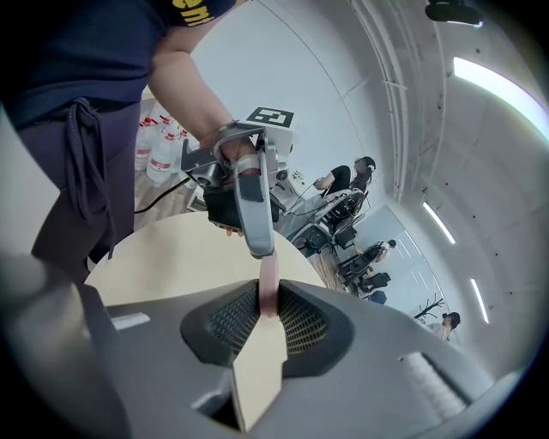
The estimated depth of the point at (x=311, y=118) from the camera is 148 cm.
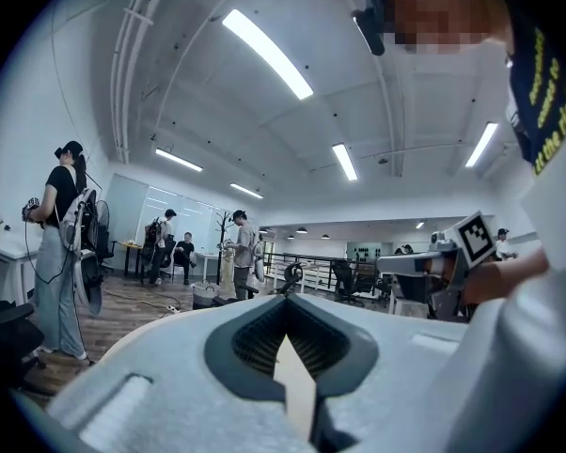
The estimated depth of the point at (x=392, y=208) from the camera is 334 cm.
